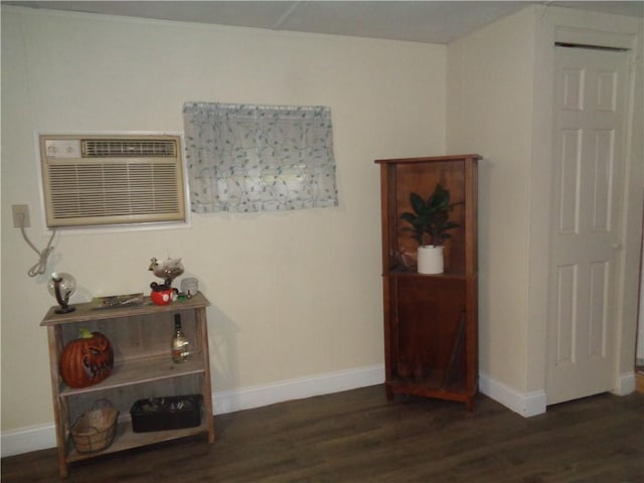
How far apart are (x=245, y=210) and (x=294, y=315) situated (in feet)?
2.48

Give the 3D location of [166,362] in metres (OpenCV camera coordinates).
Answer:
(-0.87, 0.68, 2.57)

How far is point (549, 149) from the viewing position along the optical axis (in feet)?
8.52

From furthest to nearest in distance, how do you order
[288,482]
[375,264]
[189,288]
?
[375,264], [189,288], [288,482]

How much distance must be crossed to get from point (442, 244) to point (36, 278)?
2370 mm

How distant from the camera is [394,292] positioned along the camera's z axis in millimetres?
3100

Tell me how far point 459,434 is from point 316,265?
130 centimetres

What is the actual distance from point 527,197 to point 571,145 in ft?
1.44

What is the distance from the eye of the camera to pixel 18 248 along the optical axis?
7.91ft

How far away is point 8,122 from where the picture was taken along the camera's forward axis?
2.35 meters

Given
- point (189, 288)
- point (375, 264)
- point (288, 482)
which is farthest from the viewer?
point (375, 264)

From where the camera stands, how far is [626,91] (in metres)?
2.78

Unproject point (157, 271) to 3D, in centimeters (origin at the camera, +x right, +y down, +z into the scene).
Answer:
(-89, 16, 247)

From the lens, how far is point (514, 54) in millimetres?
2615

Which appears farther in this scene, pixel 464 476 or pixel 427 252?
pixel 427 252

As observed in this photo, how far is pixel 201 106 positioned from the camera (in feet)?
8.69

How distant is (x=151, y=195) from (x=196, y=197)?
0.25 metres

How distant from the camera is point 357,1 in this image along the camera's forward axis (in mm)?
2391

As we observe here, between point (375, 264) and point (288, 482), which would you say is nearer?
point (288, 482)

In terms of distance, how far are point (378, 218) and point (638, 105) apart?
1708mm

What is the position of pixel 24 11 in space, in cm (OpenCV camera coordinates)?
(-152, -117, 234)

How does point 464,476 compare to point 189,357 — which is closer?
point 464,476

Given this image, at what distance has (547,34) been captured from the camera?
253cm
